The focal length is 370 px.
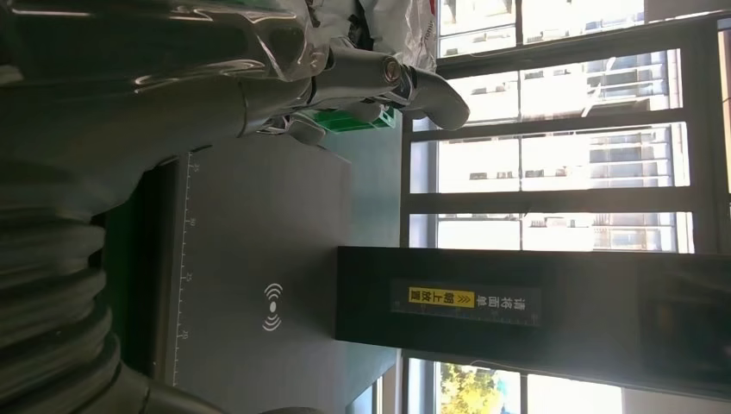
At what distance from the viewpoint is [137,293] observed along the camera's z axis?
0.287 meters

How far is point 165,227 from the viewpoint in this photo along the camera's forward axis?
291 mm

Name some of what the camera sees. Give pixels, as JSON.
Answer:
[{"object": "platform", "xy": [259, 259]}]

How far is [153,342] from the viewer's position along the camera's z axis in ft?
0.928
